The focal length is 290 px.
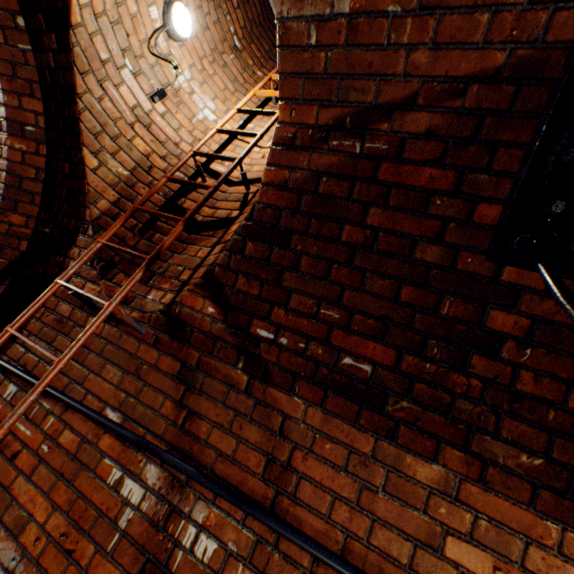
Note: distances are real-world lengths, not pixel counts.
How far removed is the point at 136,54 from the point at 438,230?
2.45 meters

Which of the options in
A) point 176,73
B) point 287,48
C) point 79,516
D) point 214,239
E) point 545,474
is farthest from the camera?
point 176,73

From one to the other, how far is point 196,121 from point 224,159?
2.64 ft

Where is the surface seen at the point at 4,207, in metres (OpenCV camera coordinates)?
(-1.98, -0.56, 2.01)

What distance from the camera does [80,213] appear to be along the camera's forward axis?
2010mm

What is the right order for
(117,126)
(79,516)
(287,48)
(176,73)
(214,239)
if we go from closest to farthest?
1. (287,48)
2. (79,516)
3. (214,239)
4. (117,126)
5. (176,73)

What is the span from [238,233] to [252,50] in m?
2.62

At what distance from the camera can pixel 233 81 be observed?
2.80 metres

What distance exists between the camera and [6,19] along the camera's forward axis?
176 cm

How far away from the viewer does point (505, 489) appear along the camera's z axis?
1.03 metres

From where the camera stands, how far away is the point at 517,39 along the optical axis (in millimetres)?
906

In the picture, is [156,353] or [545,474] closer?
[545,474]

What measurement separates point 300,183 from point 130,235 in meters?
1.37

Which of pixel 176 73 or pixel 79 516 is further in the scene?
pixel 176 73

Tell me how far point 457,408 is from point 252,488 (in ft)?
3.03

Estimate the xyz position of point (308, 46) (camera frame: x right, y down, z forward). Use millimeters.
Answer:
(90, -982, 1171)

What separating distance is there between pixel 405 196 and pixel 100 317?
150 centimetres

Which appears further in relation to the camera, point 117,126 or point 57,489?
point 117,126

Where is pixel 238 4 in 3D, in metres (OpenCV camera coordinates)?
(-0.47, -2.74, 2.78)

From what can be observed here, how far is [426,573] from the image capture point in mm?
1020

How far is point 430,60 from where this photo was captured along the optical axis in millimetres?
1019

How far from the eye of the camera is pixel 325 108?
48.3 inches

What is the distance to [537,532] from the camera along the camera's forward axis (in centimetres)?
98
